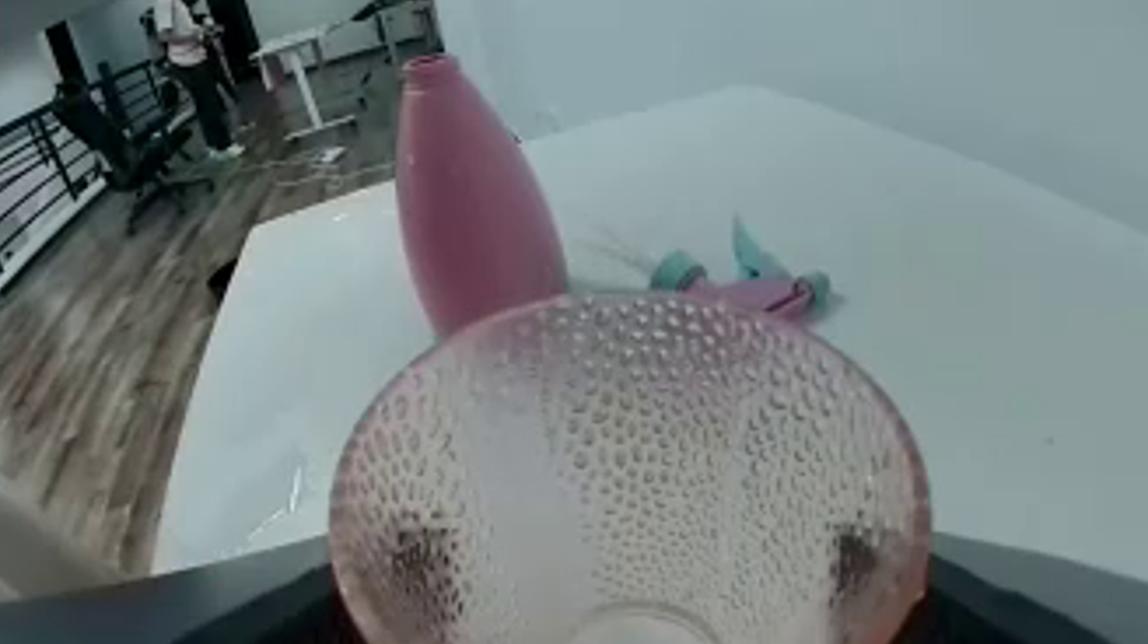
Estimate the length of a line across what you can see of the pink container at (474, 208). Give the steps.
True span: about 6.5 cm
Edge pixels: (400, 207), (526, 165)
Span in the image = sqrt((526 - 400)^2 + (207 - 165)^2) = 133 px
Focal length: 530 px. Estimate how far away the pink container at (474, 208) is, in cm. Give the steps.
Depth = focal length * true span / span in the image = 530 * 6.5 / 133 = 25.9 cm
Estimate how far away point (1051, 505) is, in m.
0.162
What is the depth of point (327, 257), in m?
0.397
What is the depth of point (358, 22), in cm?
487.0
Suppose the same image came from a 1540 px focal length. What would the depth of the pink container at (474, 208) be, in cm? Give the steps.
Depth = focal length * true span / span in the image = 1540 * 6.5 / 133 = 75.3 cm
